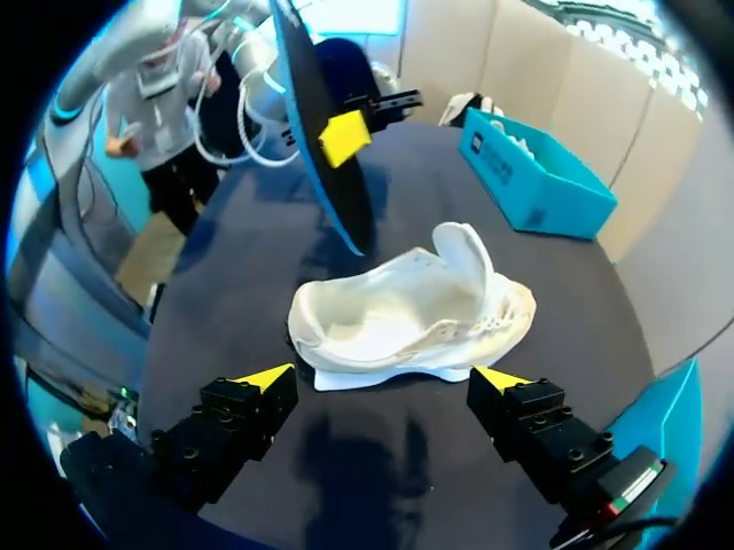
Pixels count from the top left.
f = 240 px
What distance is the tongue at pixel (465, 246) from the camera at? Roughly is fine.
It's about 17 cm away.
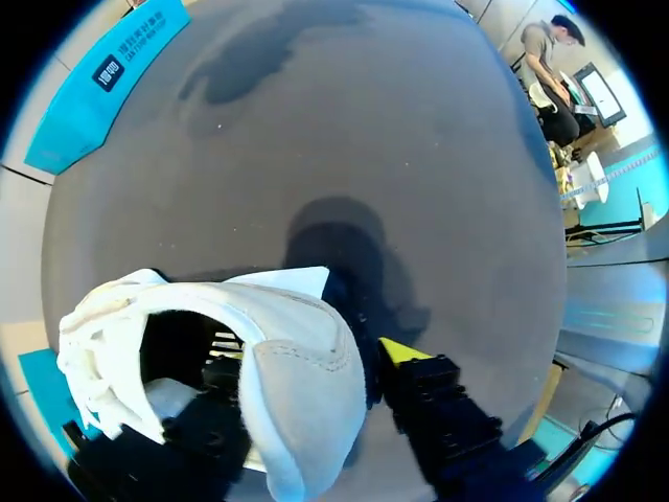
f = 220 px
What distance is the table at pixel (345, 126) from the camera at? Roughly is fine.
It's about 16 cm away.
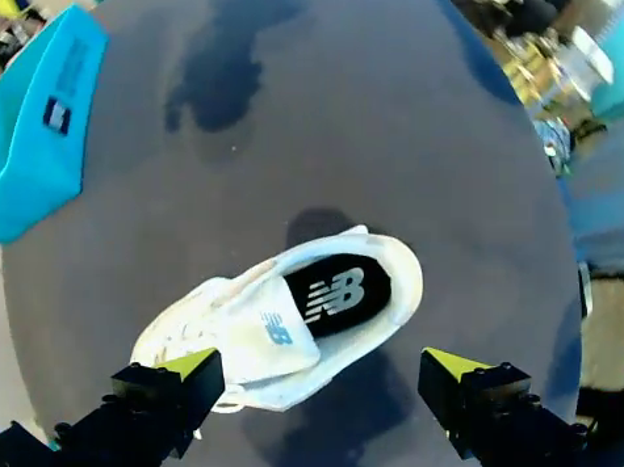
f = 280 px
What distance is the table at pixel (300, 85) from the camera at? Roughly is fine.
It's about 30 cm away.
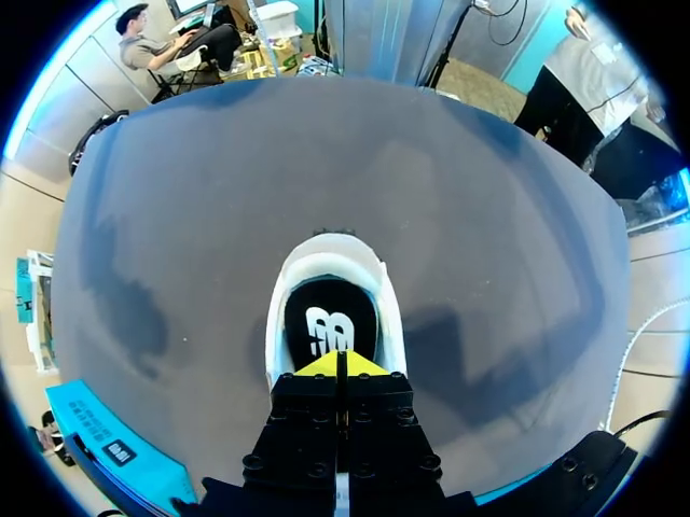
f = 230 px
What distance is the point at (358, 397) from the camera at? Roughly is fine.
It's about 7 cm away.
